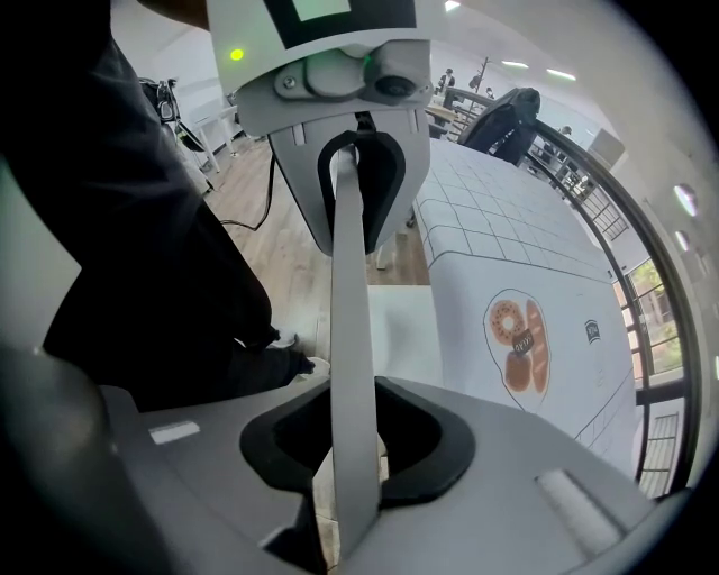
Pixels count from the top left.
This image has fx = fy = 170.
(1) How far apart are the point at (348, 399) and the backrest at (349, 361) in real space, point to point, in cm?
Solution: My estimate is 1.7 centimeters.
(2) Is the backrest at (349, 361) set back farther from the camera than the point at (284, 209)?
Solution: nope
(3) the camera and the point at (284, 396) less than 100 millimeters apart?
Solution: yep
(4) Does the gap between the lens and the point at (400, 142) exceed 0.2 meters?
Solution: nope
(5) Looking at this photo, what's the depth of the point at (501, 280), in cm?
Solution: Somewhere near 19.7 centimeters.
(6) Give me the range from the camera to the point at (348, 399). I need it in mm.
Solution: Approximately 67 millimeters.
